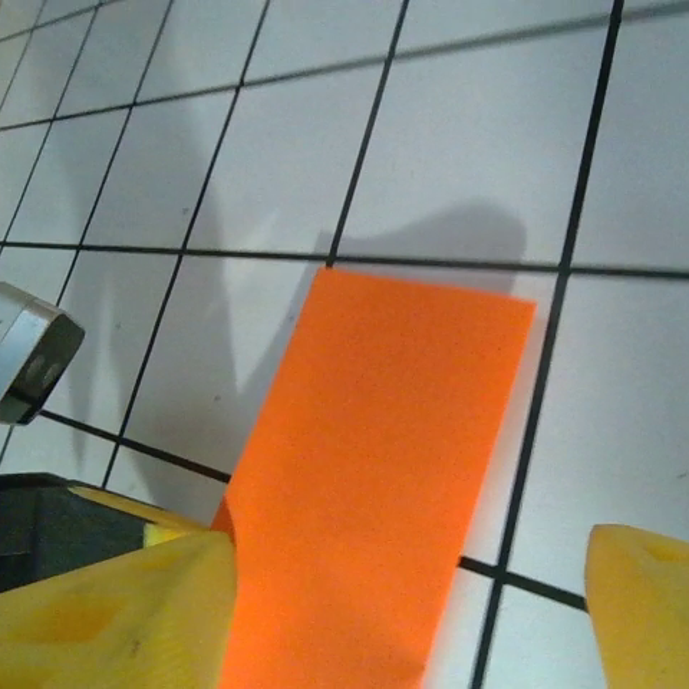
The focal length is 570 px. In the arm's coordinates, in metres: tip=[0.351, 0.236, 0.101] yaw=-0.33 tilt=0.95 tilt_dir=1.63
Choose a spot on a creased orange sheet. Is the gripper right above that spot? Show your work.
Creased orange sheet: at (345, 510)
Spot straight below the gripper: (550, 567)
Error right in the picture ≈ -0.070 m
Error up in the picture ≈ 0.020 m
Picture right, in the arm's axes = (cos(yaw), sin(yaw)) = (cos(-0.33), sin(-0.33)) = (0.946, -0.324)
Picture up, in the arm's axes = (-sin(yaw), cos(yaw)) = (0.324, 0.946)
Move = error right * picture right + error up * picture up = -0.070 * (0.946, -0.324) + 0.020 * (0.324, 0.946) = (-0.060, 0.042) m
Goal = tip + move = (0.351, 0.236) + (-0.060, 0.042) = (0.291, 0.278) m
Distance to move = sqrt((-0.060)^2 + 0.042^2) = 0.073 m
Lined up (within 0.02 m)? 0.073 >= 0.02, so no
